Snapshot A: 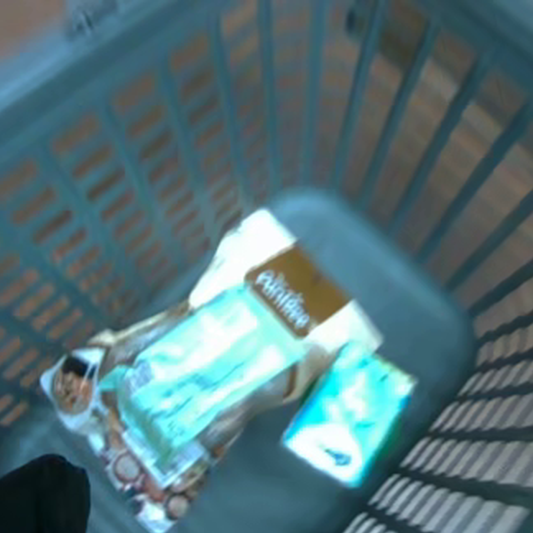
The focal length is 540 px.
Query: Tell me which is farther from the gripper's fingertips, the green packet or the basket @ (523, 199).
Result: The basket.
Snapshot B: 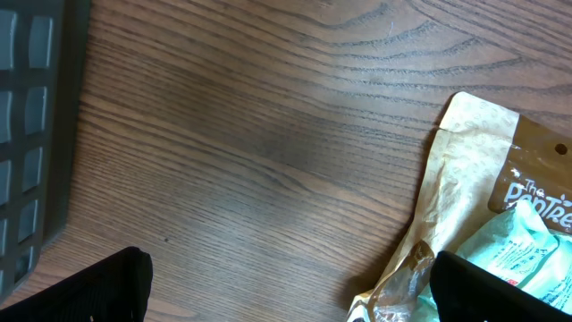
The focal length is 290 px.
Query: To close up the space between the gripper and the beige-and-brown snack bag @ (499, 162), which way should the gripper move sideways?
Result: Right.
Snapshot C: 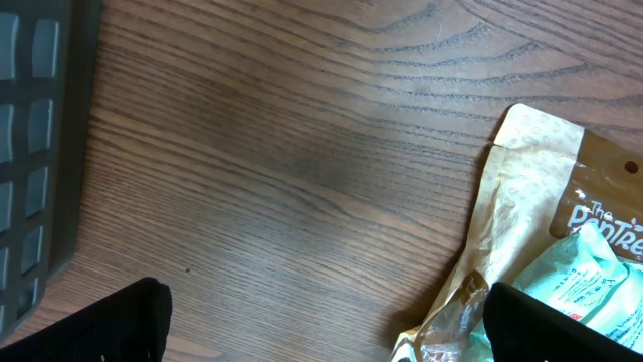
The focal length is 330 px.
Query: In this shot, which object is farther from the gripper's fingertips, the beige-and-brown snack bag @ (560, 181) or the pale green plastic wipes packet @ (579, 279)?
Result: The beige-and-brown snack bag.
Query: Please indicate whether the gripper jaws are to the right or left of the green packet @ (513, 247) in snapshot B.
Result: Left.
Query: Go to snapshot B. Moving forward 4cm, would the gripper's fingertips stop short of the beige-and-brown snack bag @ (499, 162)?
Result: Yes.
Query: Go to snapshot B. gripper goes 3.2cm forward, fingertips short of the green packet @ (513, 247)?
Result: Yes.
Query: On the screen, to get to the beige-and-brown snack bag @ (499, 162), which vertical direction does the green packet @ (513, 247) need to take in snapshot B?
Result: Up.
